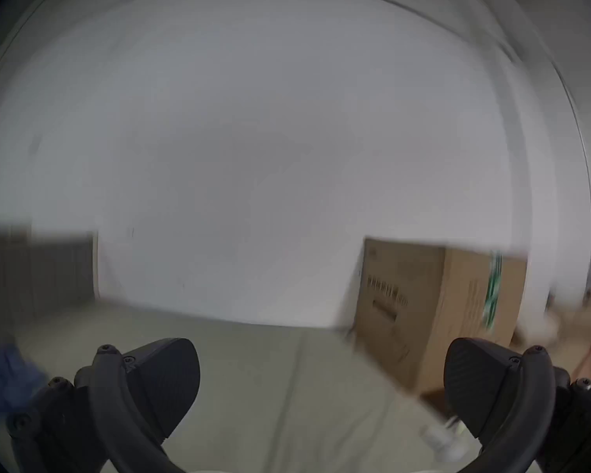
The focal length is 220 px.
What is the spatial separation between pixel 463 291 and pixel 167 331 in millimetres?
1045

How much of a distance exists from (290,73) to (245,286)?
116.0 cm

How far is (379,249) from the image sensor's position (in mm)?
890

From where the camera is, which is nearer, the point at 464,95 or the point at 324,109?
the point at 324,109

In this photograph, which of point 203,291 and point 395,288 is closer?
point 395,288

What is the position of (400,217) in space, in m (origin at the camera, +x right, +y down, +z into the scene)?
(0.590, -0.110, 1.153)

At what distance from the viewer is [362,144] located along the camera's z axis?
109.5 cm

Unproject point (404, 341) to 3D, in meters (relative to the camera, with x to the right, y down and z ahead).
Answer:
(0.356, 0.352, 0.624)

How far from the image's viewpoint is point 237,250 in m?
1.05

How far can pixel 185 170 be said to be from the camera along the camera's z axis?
0.99m

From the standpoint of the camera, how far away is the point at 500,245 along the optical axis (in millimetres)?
1308

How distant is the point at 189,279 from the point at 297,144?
0.85 m

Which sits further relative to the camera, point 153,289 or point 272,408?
point 153,289

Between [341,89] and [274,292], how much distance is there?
45.82 inches

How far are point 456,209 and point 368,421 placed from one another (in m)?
1.35

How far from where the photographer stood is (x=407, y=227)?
1164 mm

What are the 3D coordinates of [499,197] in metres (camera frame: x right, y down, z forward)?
(1.645, -0.325, 1.271)

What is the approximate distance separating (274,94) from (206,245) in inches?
33.32

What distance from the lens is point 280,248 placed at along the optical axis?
1.08 meters

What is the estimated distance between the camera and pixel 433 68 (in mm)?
1122

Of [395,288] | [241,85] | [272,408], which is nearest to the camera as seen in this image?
[272,408]

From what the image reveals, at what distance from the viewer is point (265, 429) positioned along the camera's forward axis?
395 mm

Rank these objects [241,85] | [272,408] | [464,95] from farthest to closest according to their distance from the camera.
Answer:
[464,95] > [241,85] > [272,408]
